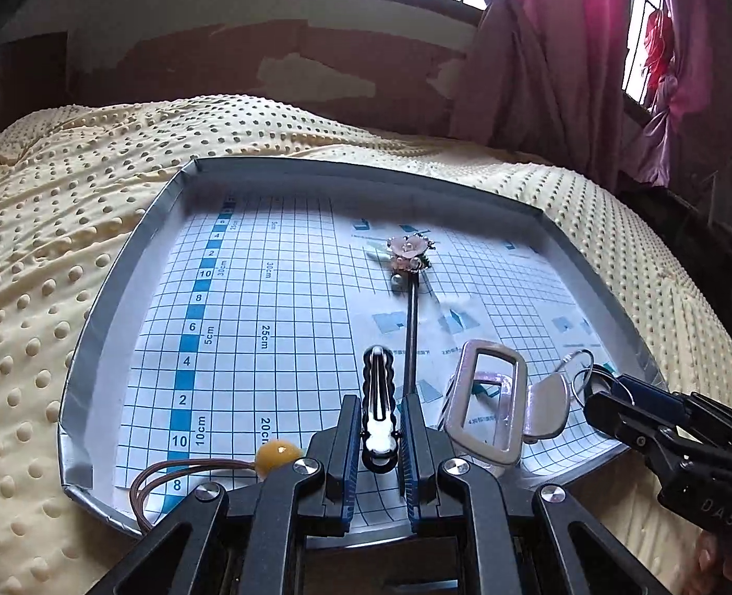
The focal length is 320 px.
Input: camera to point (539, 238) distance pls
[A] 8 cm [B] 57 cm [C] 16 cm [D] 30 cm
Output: D
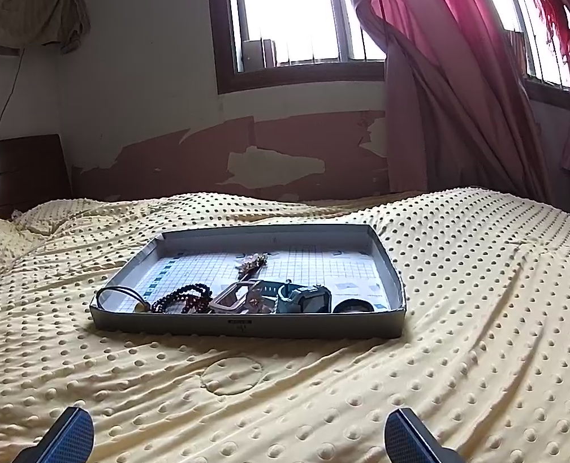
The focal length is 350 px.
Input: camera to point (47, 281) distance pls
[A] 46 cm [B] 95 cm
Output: A
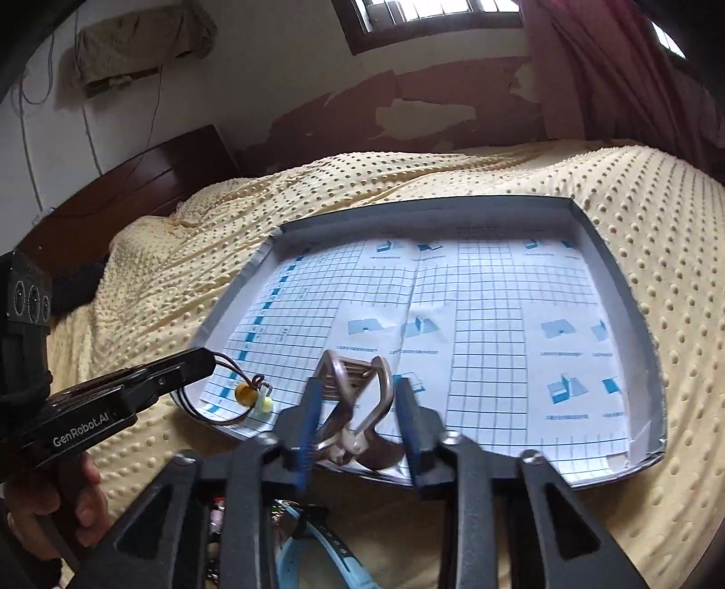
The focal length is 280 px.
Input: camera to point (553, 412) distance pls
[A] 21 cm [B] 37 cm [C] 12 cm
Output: C
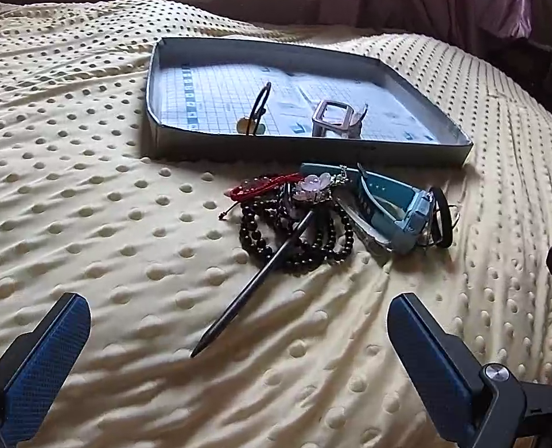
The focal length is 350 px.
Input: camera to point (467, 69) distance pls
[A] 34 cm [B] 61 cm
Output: B
